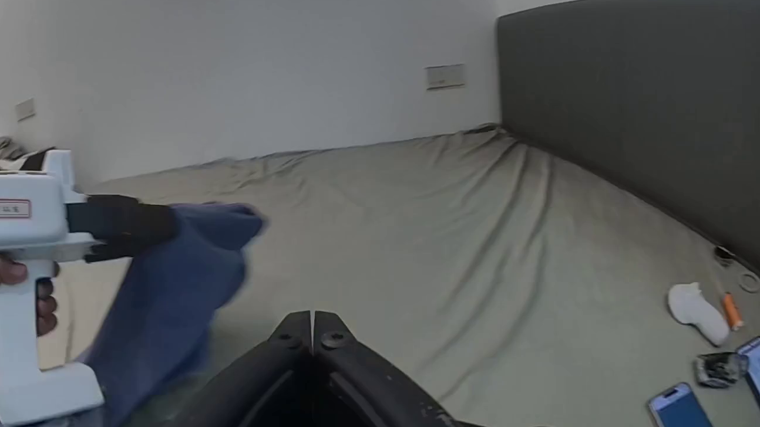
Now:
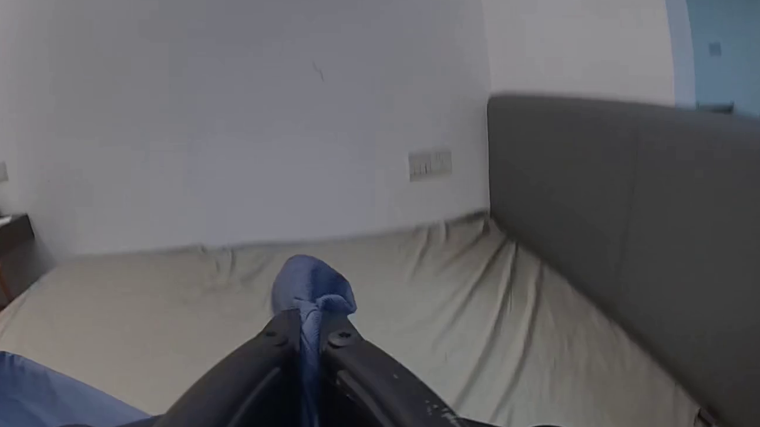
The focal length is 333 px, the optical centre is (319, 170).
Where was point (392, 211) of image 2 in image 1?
[411, 121]
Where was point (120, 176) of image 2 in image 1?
[153, 96]
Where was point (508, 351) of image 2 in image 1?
[531, 205]
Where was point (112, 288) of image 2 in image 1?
[146, 195]
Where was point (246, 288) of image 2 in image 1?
[281, 180]
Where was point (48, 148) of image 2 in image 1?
[79, 77]
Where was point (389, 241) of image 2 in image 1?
[410, 145]
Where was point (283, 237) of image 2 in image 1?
[310, 146]
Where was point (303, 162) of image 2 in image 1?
[330, 73]
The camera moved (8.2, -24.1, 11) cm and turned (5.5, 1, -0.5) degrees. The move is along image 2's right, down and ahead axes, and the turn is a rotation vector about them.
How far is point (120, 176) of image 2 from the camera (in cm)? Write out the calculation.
Same point in image 1: (153, 96)
Lens distortion: too large to triangulate
Depth ~ 129.8 cm
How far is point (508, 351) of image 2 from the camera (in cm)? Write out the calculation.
Same point in image 1: (531, 205)
Lens distortion: too large to triangulate
Depth ~ 58.0 cm
